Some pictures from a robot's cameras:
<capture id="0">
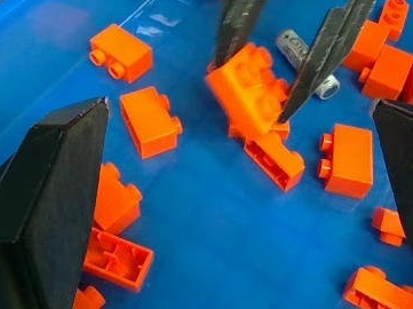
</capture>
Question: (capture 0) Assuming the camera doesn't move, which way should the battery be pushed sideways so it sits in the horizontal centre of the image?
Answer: left

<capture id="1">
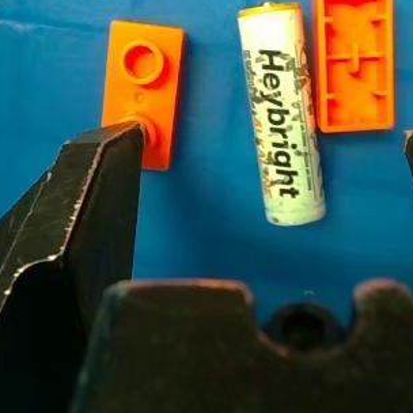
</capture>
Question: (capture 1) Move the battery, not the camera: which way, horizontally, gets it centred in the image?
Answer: left

